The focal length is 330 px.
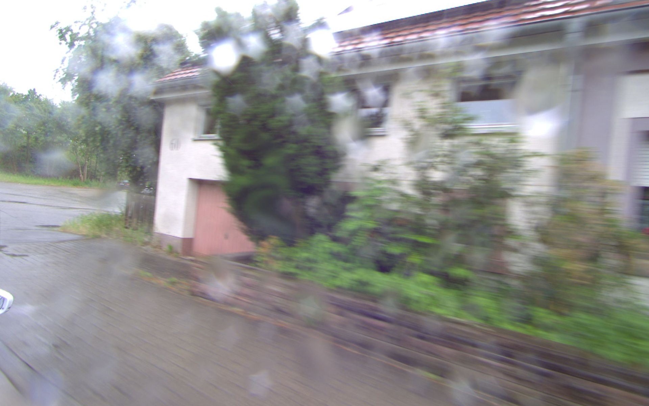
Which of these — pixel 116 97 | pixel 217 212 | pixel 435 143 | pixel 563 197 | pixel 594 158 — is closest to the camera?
pixel 594 158

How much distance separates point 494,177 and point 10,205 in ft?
58.7

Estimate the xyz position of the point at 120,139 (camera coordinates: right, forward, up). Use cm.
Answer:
(-615, 999, 209)

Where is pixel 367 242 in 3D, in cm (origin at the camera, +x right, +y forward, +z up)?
(53, 423, -37)

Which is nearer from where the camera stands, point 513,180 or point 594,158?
point 594,158

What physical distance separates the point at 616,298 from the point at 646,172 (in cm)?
196

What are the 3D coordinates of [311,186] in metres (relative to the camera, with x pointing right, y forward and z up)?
(-0.21, 4.84, 0.36)

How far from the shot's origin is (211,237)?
27.3 ft

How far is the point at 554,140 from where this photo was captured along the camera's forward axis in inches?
177

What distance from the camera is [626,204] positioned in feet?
13.3

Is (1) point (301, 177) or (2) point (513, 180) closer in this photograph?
(2) point (513, 180)

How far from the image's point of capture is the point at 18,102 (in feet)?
139

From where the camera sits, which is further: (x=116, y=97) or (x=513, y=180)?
(x=116, y=97)

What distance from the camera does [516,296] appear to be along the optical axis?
3.91m

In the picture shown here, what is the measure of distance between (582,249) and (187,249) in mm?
8082

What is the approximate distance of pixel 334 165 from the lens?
15.5 ft

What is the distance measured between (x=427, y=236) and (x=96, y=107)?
30.9 feet

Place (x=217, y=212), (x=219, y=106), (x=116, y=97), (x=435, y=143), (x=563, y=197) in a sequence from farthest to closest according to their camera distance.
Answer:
(x=116, y=97)
(x=217, y=212)
(x=219, y=106)
(x=435, y=143)
(x=563, y=197)

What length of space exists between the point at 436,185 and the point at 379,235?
941mm

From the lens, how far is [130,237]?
931 centimetres

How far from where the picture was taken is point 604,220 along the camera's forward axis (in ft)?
11.6

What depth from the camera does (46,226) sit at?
33.5ft

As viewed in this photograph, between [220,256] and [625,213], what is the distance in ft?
24.6
